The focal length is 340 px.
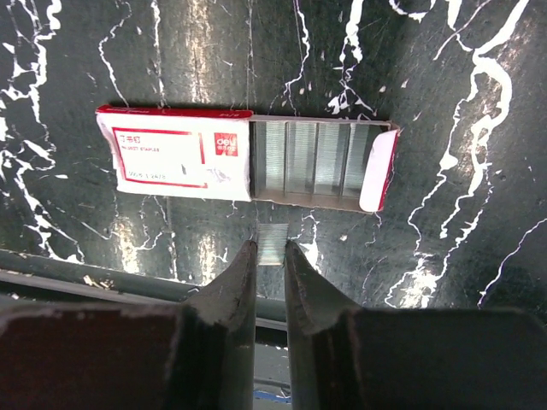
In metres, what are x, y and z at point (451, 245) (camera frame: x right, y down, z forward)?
(0.086, 0.018, 0.165)

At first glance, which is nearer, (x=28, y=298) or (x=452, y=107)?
(x=452, y=107)

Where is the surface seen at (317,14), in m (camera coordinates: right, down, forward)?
(0.015, -0.070, 0.121)

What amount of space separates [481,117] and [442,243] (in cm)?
6.3

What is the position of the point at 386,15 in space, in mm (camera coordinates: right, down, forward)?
(39, -69, 118)

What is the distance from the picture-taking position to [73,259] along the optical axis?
0.21 metres

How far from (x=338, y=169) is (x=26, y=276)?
230 mm

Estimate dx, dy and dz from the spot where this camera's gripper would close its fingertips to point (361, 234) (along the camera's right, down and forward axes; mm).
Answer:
(44, -6, 19)

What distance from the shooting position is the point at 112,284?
0.23 metres

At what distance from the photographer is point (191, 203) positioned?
174 mm

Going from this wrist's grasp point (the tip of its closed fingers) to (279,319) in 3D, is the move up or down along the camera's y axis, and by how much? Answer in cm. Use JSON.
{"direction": "down", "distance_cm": 5.3}

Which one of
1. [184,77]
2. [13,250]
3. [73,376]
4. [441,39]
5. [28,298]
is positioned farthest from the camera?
[28,298]

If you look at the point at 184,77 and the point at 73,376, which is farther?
the point at 184,77

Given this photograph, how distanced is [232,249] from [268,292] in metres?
0.04

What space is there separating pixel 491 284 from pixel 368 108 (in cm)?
11.7

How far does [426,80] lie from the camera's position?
127 mm

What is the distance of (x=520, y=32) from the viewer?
115 millimetres

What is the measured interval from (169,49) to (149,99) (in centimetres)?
2.4

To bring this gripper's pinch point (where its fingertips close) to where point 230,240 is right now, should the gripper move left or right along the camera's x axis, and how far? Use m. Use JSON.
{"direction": "left", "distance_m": 0.024}

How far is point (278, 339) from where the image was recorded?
225 millimetres

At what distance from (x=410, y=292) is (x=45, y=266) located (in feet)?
0.76

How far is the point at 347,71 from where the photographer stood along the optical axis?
0.424 feet

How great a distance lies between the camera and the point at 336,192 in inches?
6.14

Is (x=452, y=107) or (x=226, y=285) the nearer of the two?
(x=226, y=285)

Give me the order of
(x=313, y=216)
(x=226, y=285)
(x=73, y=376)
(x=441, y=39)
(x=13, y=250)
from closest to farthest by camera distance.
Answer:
(x=73, y=376), (x=226, y=285), (x=441, y=39), (x=313, y=216), (x=13, y=250)

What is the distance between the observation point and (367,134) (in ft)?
0.46

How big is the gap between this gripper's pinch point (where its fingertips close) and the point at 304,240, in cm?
3.1
